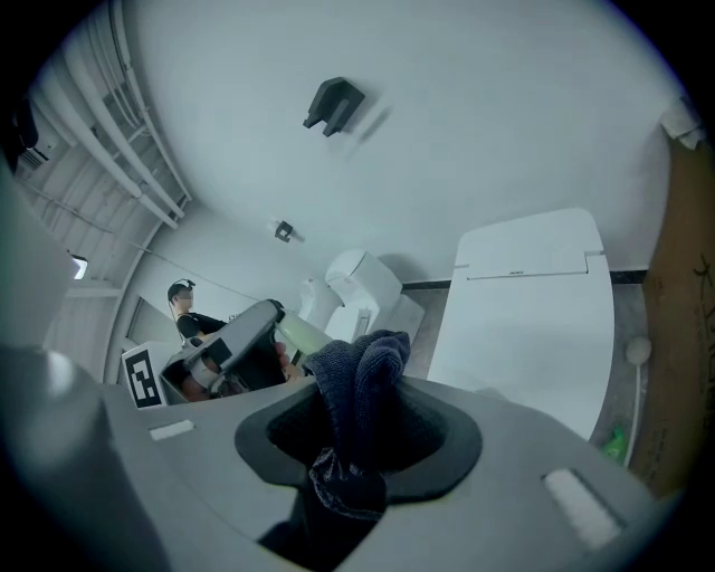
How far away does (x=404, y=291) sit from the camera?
1.378 meters

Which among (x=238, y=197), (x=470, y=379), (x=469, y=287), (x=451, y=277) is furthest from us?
(x=238, y=197)

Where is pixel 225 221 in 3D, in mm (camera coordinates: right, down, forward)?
(-1843, -973, 1893)

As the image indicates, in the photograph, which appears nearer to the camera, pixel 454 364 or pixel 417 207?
pixel 454 364

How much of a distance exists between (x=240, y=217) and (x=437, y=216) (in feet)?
6.437

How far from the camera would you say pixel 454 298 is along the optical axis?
17.22 inches

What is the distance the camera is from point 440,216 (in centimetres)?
61.9

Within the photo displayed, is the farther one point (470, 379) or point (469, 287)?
point (469, 287)

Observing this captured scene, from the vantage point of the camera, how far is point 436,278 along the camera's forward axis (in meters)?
1.046

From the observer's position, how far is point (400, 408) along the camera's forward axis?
80 millimetres

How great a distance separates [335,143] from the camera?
50.9 centimetres

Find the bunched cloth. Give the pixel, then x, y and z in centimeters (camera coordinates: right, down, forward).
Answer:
(363, 374), at (0.3, 4.5, 8.5)

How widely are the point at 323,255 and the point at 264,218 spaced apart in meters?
0.661

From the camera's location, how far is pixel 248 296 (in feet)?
6.873

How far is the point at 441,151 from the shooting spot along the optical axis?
1.270 ft

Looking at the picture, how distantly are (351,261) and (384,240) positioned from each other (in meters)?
0.261

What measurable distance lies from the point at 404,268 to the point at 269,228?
3.837 ft

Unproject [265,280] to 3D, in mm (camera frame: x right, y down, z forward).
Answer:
(-1298, -148, 2197)

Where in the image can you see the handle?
(304,334)
